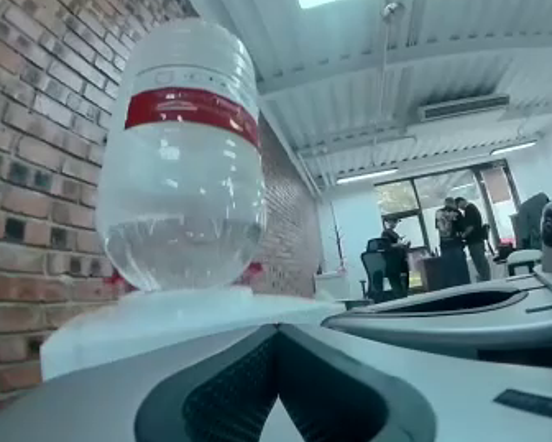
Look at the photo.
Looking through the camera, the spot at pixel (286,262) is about 7.5ft away.
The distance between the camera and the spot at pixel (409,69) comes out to 7.6ft.
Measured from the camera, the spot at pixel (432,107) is 9.1ft away.
